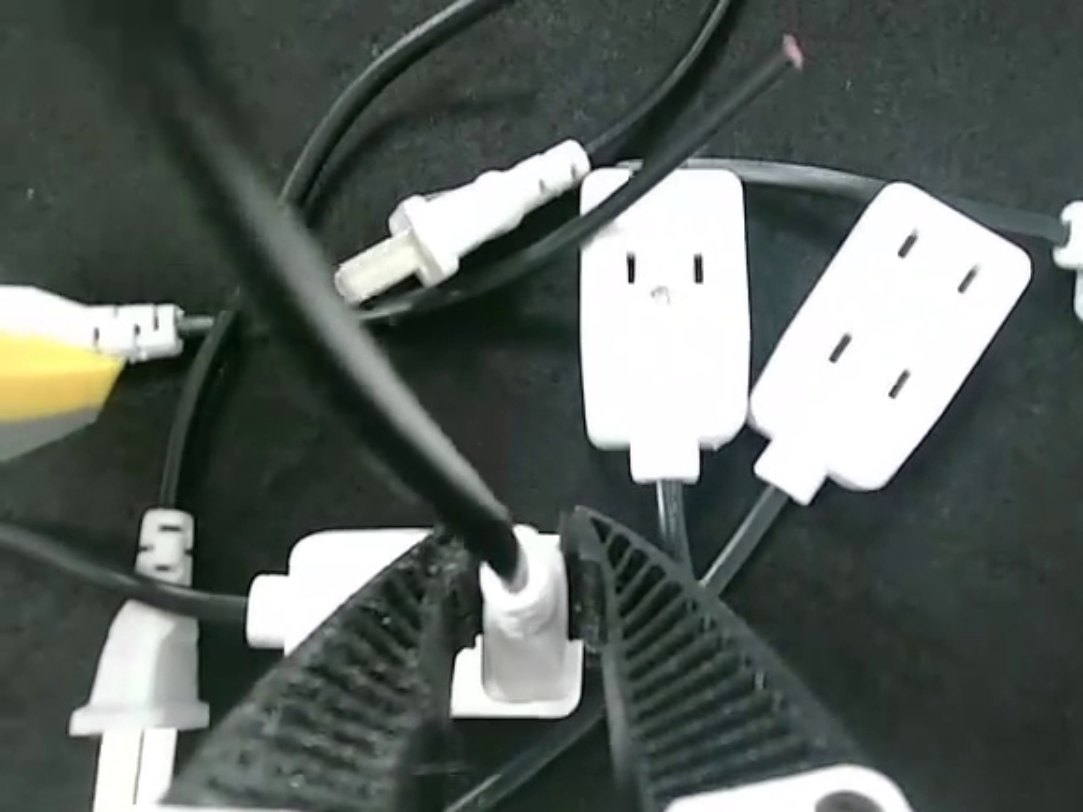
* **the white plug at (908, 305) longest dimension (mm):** 56
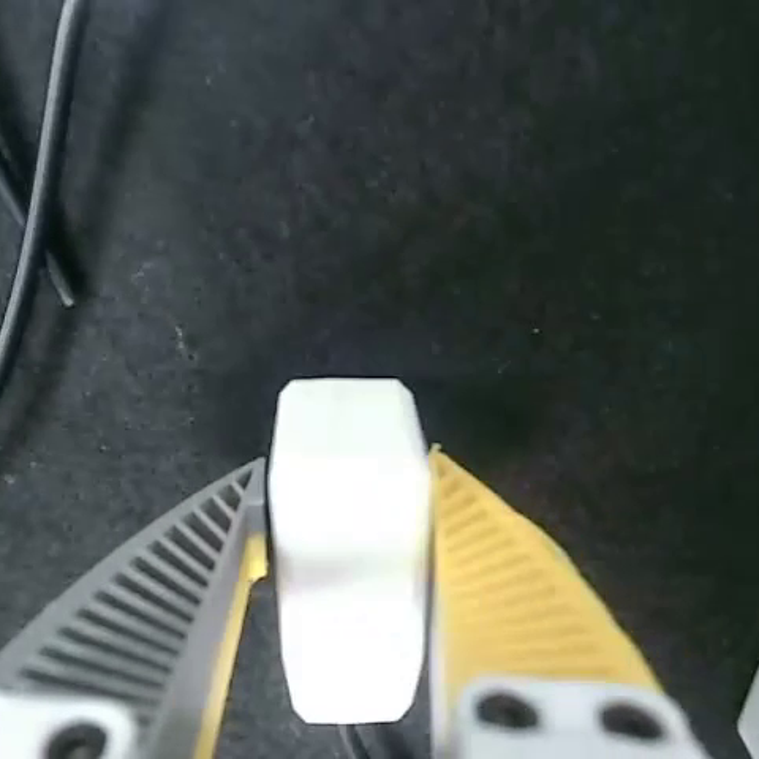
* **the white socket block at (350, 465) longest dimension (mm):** 55
